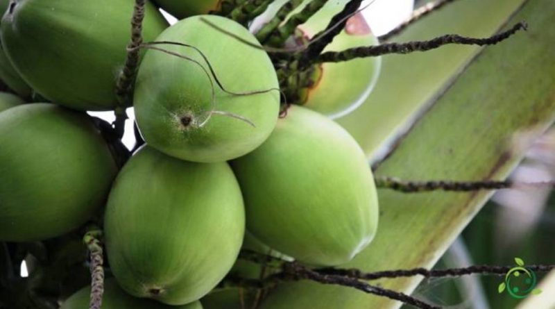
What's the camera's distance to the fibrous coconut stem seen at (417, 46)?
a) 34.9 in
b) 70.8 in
b
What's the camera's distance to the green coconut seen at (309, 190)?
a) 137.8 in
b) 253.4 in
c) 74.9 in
c
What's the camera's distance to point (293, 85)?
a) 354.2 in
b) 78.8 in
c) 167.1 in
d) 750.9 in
b
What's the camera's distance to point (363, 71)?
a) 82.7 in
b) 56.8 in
a
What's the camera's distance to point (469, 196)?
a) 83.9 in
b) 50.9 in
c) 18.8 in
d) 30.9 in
a
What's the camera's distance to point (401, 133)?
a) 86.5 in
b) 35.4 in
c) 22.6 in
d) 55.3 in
a
